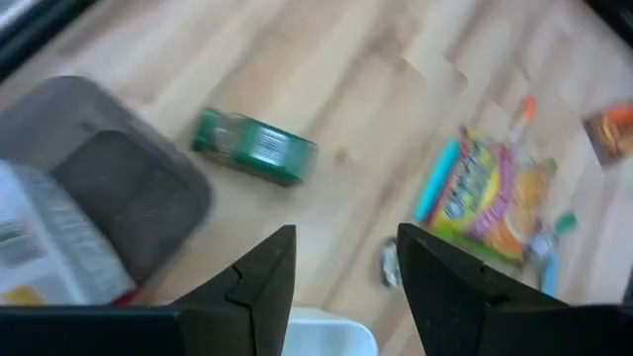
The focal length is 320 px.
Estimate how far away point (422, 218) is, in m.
0.36
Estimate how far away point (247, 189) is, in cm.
31.5
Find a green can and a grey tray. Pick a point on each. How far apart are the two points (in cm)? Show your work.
Green can: at (255, 145), depth ≈ 28.0 cm
Grey tray: at (109, 193), depth ≈ 27.7 cm
Offset across the image ≈ 13.4 cm
Depth offset = 28.0 − 27.7 = 0.3 cm
Distance = √(offset across the image² + depth offset²) = √(13.4² + 0.3²) = 13.4 cm
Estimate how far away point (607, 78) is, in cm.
50.5
